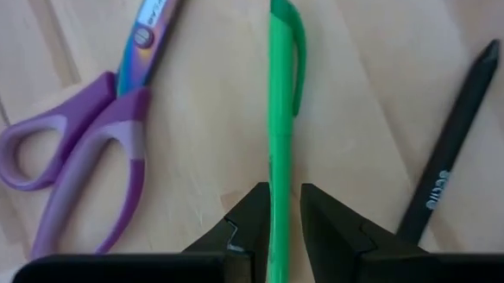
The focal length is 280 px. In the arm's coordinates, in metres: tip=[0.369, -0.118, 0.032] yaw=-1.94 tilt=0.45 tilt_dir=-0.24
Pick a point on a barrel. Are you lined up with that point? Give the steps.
Barrel: pixel (280, 172)
Where the gripper would land: (284, 191)
Error right in the image ~ -0.001 m
Error up in the image ~ 0.009 m
Image right, in the arm's axes = (cos(yaw), sin(yaw)) = (cos(-1.94), sin(-1.94)) = (-0.361, -0.933)
Image up, in the arm's axes = (-sin(yaw), cos(yaw)) = (0.933, -0.361)
Move = error right * image right + error up * image up = -0.001 * (-0.361, -0.933) + 0.009 * (0.933, -0.361) = (0.009, -0.002) m
Goal = tip + move = (0.369, -0.118) + (0.009, -0.002) = (0.378, -0.120) m
Length of the move = sqrt(0.009**2 + (-0.002)**2) = 0.009 m
Lined up (within 0.02 m)? 0.009 < 0.02, so yes
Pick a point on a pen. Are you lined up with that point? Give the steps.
Pen: pixel (283, 91)
Where the gripper would land: (284, 191)
Error right in the image ~ -0.001 m
Error up in the image ~ 0.046 m
Image right, in the arm's axes = (cos(yaw), sin(yaw)) = (cos(-1.94), sin(-1.94)) = (-0.361, -0.933)
Image up, in the arm's axes = (-sin(yaw), cos(yaw)) = (0.933, -0.361)
Move = error right * image right + error up * image up = -0.001 * (-0.361, -0.933) + 0.046 * (0.933, -0.361) = (0.043, -0.016) m
Goal = tip + move = (0.369, -0.118) + (0.043, -0.016) = (0.412, -0.134) m
Length of the move = sqrt(0.043**2 + (-0.016)**2) = 0.046 m
Lined up (within 0.02 m)? 0.046 >= 0.02, so no
